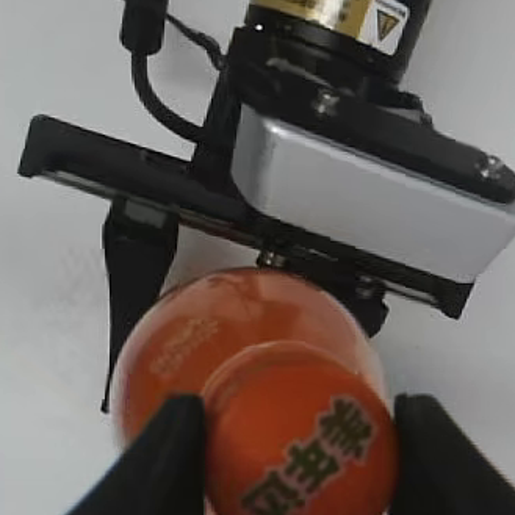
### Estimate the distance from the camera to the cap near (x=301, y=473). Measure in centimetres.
about 10.7 centimeters

